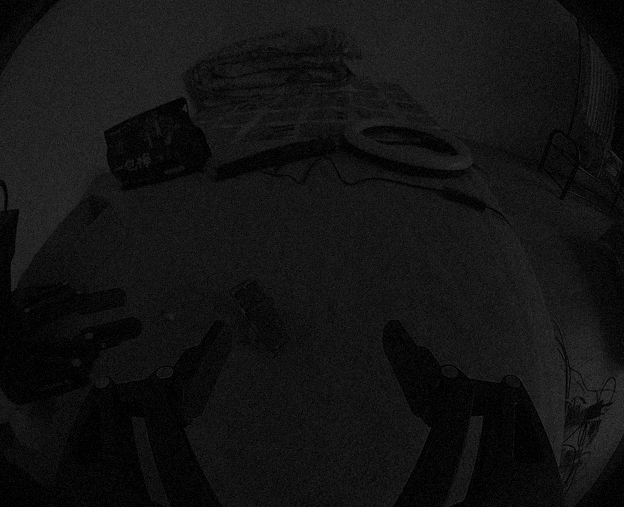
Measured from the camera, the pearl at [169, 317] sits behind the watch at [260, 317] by 5 cm.
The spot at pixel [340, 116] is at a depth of 59 cm.
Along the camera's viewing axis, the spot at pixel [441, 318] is 18 cm out.
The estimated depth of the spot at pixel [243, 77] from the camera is 79 cm.
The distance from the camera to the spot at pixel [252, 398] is 16 cm.
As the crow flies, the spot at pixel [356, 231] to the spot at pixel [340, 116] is 50 cm.
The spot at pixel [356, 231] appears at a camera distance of 26 cm.
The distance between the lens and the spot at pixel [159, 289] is 23 cm.
